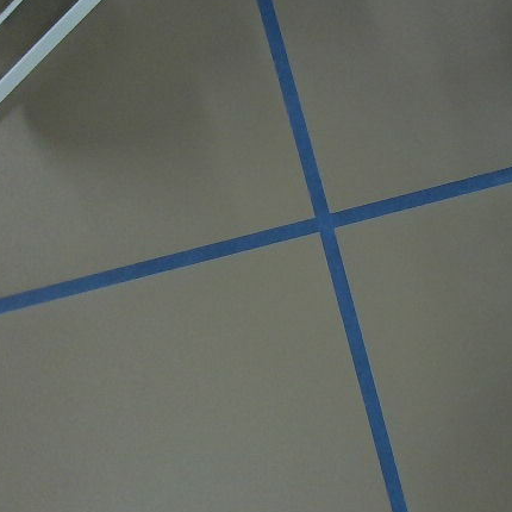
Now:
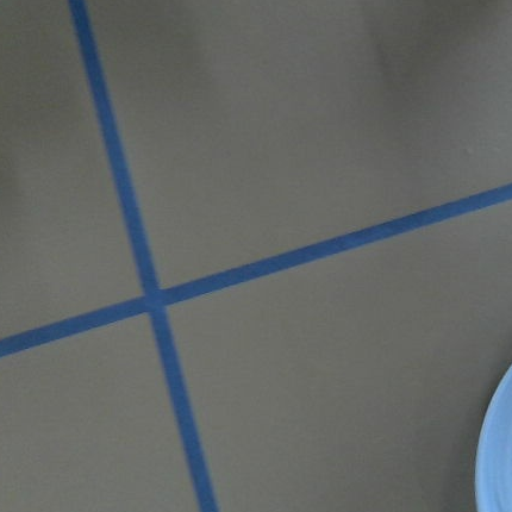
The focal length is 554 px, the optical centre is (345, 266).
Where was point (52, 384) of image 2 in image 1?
[237, 290]
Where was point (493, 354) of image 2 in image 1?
out of view
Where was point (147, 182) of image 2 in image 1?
[319, 117]
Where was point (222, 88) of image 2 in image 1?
[387, 33]
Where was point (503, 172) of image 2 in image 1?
out of view
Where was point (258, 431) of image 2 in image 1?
[411, 341]
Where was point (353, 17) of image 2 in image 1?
out of view
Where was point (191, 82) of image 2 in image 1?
[359, 27]
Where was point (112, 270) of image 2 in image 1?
[288, 195]
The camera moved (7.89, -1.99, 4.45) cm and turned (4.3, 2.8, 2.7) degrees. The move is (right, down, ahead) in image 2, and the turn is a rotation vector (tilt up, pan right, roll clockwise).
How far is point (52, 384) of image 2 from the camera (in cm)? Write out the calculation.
Same point in image 1: (237, 290)
Lens distortion: small
Without the rotation = (237, 290) rotated by (-4.3, -2.8, -2.7) degrees = (210, 338)
Shift in x = 210 - 52 = 158 px
Pixels from centre = 210 - 345 = -135 px
Depth = (focal length * move right - pixels from centre * move ahead) / shift = (554 * 7.89 - (-135) * 4.45) / 158 = (4371.06 - (-600.75)) / 158 = 4971.81 / 158 = 31.5 cm
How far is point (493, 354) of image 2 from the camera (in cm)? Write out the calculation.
Same point in image 1: out of view, so can't triangulate
Depth: about 33.8 cm
